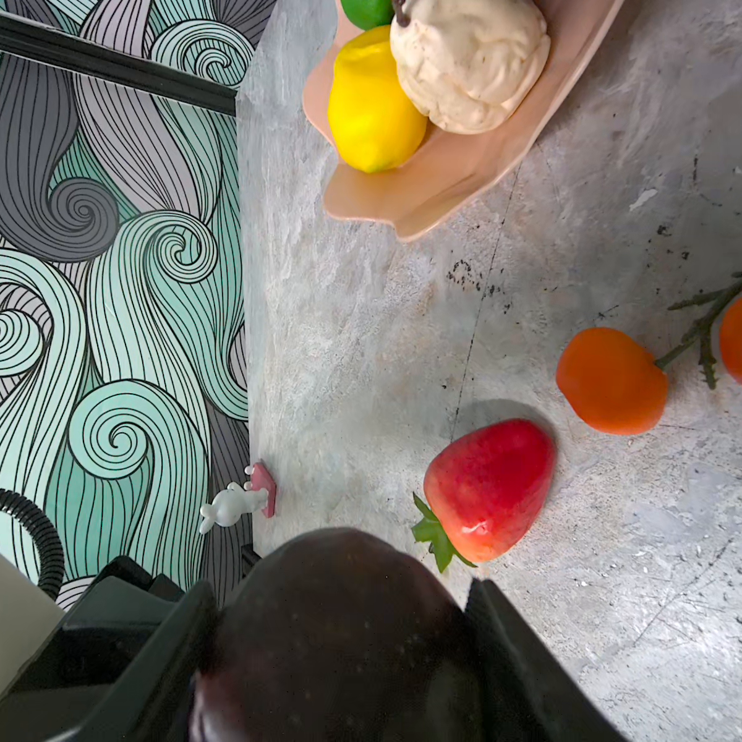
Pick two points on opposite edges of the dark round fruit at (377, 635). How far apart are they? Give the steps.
Real size ≈ 5.1 cm
Endpoints: (214, 635), (472, 635)
Size in pixels = 472 - 214 = 258 px
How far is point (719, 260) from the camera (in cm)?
16.1
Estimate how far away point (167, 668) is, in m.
0.068
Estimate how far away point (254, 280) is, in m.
0.635
